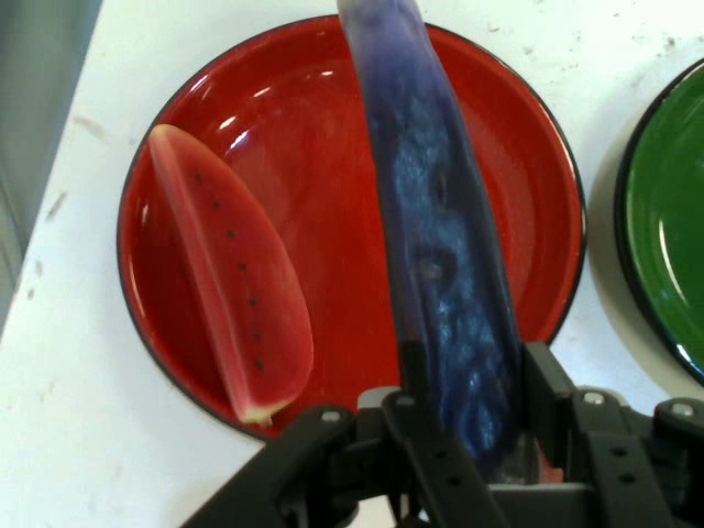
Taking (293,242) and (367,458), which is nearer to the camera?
(367,458)

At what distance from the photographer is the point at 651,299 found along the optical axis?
33.1 centimetres

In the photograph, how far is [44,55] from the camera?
1.748ft

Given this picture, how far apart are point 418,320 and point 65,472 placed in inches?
10.47

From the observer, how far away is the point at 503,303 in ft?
0.578

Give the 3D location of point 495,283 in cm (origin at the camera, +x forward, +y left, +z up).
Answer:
(17.7, -3.8, -0.5)

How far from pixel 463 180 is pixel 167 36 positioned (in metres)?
0.315

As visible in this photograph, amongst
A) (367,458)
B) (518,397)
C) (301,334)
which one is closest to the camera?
(367,458)

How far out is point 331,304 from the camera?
0.367 m

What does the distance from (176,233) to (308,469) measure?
0.717 ft

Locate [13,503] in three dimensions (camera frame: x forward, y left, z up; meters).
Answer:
(0.352, 0.178, -0.126)

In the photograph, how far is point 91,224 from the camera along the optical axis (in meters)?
0.397

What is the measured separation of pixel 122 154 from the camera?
40.9 centimetres

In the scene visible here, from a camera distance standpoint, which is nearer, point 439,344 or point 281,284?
point 439,344

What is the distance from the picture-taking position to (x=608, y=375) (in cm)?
34.8

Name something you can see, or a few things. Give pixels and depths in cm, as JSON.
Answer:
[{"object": "watermelon slice", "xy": [231, 287], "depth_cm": 30.2}, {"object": "purple eggplant", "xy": [440, 242], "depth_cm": 17.8}, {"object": "green plate", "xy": [672, 210], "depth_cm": 36.4}, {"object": "red plate", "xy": [330, 166], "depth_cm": 39.2}]

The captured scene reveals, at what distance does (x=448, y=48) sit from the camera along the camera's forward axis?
1.212 ft

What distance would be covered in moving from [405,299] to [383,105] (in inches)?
2.25
